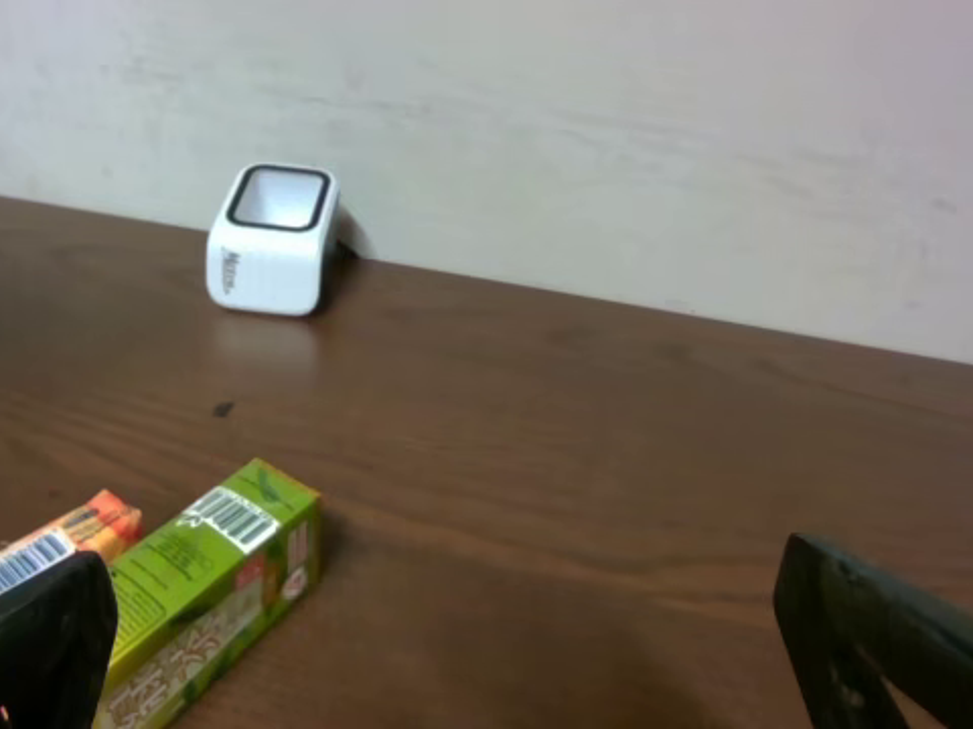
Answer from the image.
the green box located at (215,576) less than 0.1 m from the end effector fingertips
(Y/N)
N.
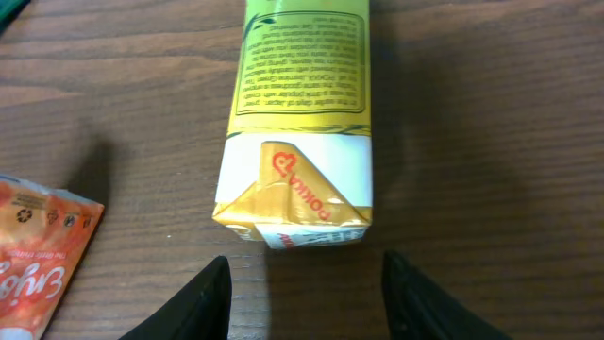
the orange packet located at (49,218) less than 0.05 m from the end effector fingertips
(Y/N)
N.
